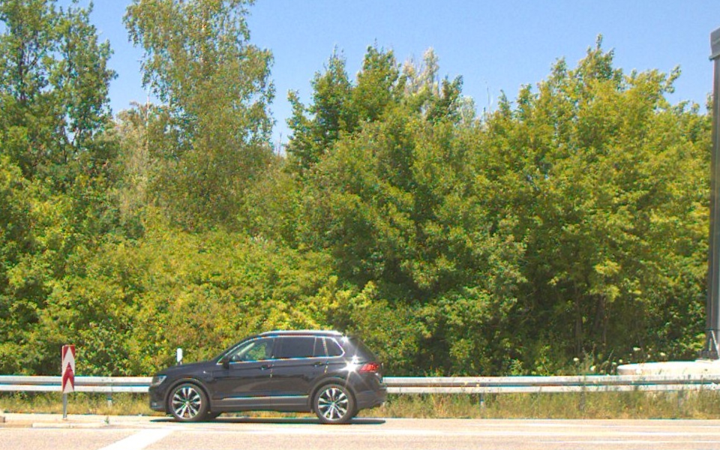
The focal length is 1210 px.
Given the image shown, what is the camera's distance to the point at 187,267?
1202 inches

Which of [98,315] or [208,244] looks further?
[208,244]

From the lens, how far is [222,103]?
38155mm

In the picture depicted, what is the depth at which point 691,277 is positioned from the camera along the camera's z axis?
108 feet

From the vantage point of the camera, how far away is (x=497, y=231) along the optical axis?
30.9 m

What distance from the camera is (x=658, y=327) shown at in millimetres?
33269

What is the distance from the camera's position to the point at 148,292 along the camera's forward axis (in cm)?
2921

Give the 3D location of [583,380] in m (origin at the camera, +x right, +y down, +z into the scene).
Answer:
(4.51, 3.00, 24.55)

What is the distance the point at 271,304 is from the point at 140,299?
147 inches

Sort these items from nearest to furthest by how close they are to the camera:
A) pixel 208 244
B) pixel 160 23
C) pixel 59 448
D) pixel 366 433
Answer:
pixel 59 448 < pixel 366 433 < pixel 208 244 < pixel 160 23

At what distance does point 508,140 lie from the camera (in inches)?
1090

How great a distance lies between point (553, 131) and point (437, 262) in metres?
3.95

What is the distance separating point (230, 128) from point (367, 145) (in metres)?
9.17

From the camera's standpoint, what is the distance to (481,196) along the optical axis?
27.5m

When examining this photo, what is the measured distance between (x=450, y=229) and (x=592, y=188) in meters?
3.31

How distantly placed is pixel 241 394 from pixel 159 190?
63.2 feet

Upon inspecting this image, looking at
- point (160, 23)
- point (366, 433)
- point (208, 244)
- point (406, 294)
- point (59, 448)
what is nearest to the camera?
point (59, 448)

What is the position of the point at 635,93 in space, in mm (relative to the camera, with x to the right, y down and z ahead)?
(6378, -2888, 28550)

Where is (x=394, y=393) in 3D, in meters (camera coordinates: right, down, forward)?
(0.61, 2.89, 21.72)

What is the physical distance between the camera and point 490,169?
28.5 m

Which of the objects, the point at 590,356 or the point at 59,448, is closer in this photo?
the point at 59,448

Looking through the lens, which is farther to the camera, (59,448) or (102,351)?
(102,351)

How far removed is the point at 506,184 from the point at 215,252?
10106mm
